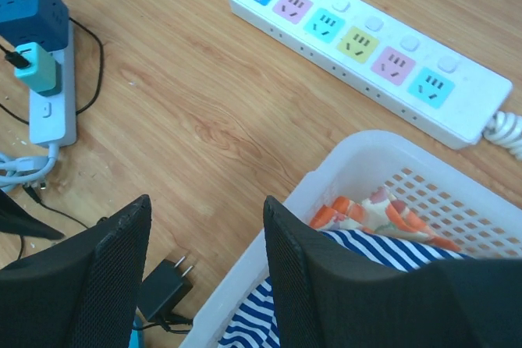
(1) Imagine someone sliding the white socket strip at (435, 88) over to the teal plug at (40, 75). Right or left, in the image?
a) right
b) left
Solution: b) left
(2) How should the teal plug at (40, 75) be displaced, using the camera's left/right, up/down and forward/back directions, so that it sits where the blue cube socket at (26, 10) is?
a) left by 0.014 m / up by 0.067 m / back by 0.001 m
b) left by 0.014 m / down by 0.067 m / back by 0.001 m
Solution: a) left by 0.014 m / up by 0.067 m / back by 0.001 m
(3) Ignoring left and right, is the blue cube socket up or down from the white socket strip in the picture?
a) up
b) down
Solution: a) up
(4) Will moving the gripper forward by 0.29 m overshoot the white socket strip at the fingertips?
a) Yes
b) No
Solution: a) Yes
